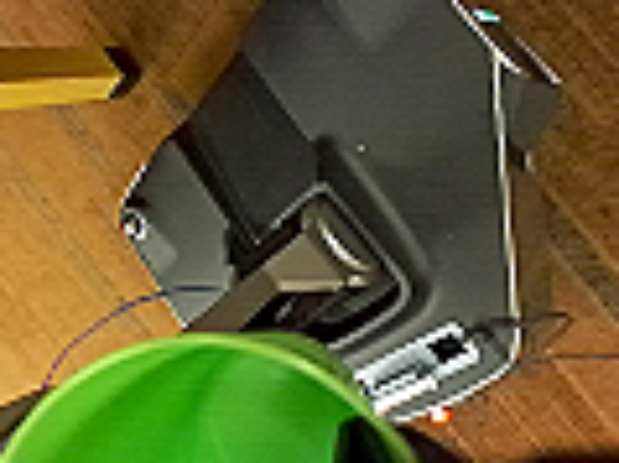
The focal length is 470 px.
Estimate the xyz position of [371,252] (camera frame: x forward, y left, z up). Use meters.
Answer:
(0.545, -0.072, -0.024)

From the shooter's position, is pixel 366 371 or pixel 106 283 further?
pixel 106 283

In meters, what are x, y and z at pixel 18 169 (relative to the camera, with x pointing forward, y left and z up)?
(1.381, 0.861, 0.185)

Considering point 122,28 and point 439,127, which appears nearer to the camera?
point 439,127

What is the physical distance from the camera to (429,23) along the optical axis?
49.1cm

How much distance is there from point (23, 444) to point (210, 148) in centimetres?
65.0

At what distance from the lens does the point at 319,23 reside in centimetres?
55.1

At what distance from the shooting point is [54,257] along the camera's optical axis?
1463 millimetres

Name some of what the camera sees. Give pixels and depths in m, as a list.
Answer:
- green bowl (195, 408): 0.171 m

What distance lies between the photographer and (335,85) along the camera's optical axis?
0.56 m

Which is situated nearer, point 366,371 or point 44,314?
point 366,371

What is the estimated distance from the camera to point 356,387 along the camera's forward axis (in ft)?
0.39

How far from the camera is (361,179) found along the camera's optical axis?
574mm

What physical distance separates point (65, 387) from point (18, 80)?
852 millimetres

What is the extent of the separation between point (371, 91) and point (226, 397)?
17.49 inches

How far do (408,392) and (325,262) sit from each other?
208 millimetres

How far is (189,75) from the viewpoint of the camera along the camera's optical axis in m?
1.00

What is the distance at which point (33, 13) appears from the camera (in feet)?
3.73
